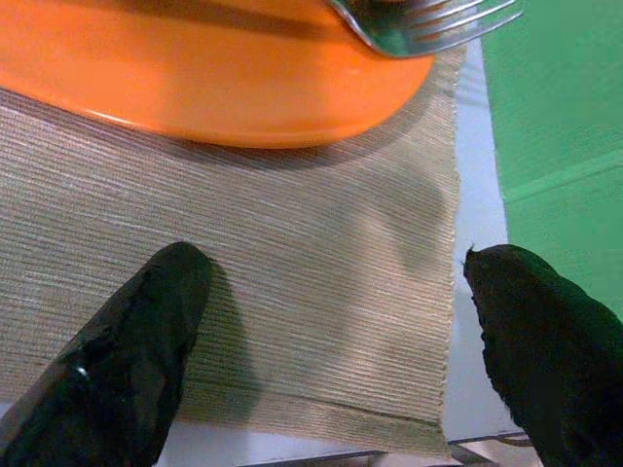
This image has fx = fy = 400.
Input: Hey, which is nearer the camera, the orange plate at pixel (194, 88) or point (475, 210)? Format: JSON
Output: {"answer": "orange plate at pixel (194, 88)"}
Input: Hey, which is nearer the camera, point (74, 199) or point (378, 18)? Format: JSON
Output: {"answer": "point (74, 199)"}
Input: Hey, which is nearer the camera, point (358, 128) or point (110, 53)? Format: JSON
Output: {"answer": "point (110, 53)"}
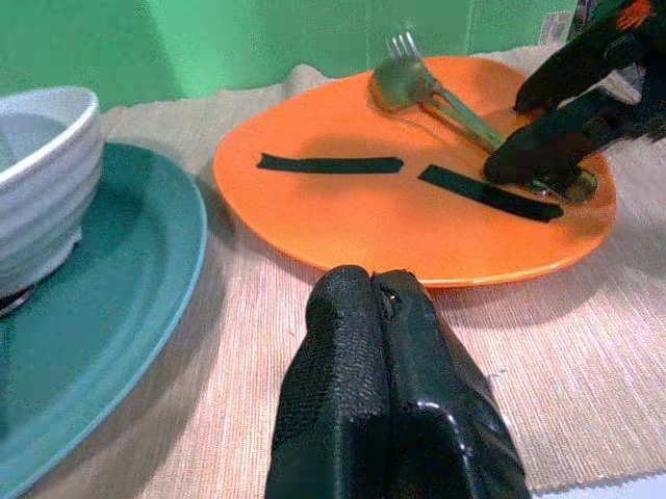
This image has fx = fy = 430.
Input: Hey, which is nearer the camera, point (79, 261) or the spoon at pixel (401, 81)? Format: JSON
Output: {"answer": "point (79, 261)"}
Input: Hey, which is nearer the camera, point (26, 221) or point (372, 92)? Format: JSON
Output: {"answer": "point (26, 221)"}
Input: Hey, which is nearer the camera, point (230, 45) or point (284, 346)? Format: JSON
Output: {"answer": "point (284, 346)"}
